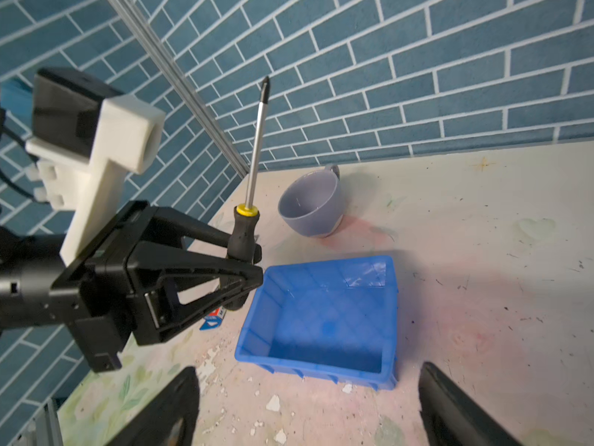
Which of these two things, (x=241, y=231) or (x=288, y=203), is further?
(x=288, y=203)

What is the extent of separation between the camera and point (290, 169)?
780 millimetres

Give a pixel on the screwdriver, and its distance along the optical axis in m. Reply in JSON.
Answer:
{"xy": [243, 227], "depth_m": 0.187}

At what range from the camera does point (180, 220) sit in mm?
175

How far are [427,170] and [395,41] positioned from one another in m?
0.206

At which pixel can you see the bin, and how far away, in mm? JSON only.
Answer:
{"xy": [329, 261], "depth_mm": 353}

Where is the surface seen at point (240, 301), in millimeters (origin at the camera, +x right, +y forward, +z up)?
(-44, 195, -58)

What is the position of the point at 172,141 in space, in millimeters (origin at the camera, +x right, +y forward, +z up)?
(-348, 721, 212)

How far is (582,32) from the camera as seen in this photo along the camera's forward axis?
30.1cm

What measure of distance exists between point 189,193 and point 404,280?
25.55 inches

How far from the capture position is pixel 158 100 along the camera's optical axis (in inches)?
27.19

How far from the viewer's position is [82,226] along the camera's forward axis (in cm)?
14.3

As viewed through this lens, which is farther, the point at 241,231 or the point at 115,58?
the point at 115,58

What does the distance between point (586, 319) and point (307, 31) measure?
1.762 ft

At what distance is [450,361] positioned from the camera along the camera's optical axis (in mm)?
258

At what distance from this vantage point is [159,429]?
0.066 meters

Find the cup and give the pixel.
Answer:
(310, 209)

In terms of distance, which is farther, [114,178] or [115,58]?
[115,58]

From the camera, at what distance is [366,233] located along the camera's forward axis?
43.5cm

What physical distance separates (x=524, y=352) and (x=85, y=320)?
35.3cm
